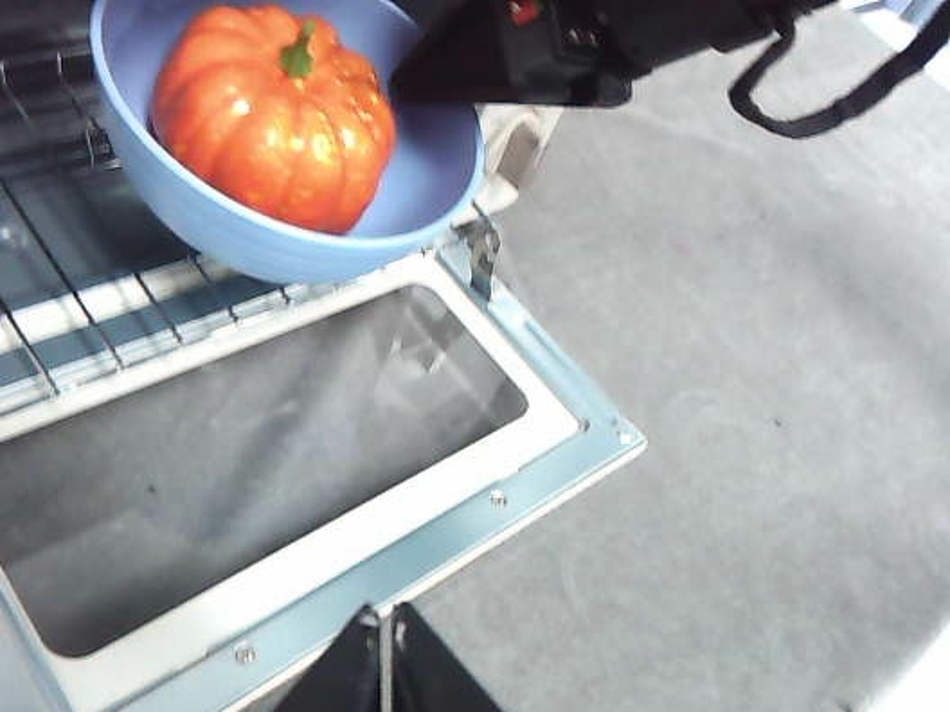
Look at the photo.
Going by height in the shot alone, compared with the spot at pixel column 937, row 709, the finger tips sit higher.
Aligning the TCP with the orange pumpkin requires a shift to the left.
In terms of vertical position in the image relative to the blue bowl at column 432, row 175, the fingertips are further down.
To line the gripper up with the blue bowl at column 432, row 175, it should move 18 mm to the right and 54 mm up.
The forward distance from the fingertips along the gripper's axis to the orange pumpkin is 178 mm.
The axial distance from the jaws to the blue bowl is 233 mm.
